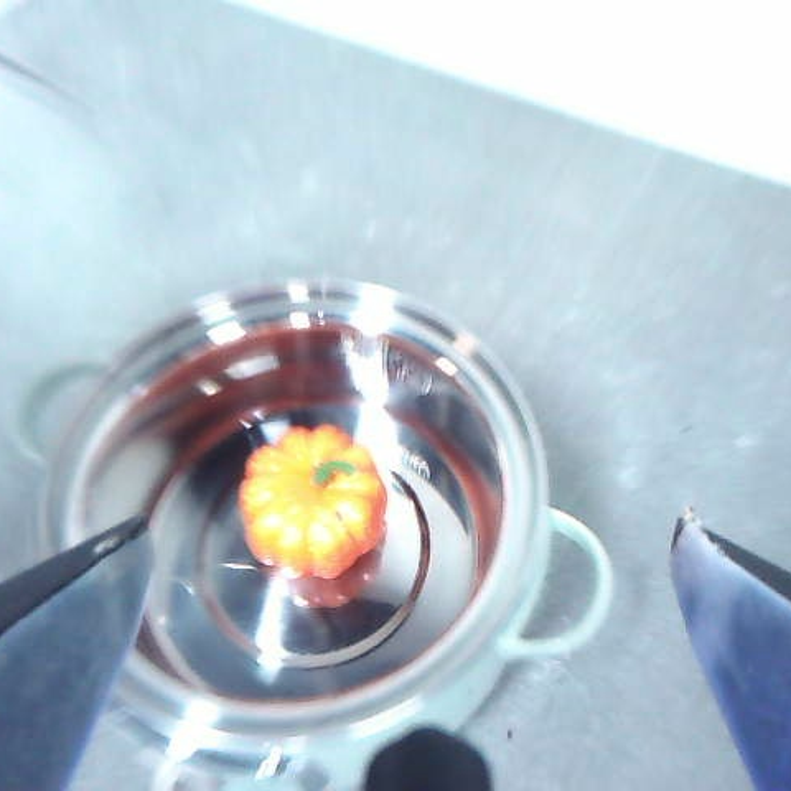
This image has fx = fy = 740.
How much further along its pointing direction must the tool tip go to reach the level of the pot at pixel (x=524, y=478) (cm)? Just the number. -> 19.9
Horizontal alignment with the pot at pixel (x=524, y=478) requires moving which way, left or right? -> right
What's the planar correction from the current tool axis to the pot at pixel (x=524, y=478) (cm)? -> 5.3 right, 9.4 down
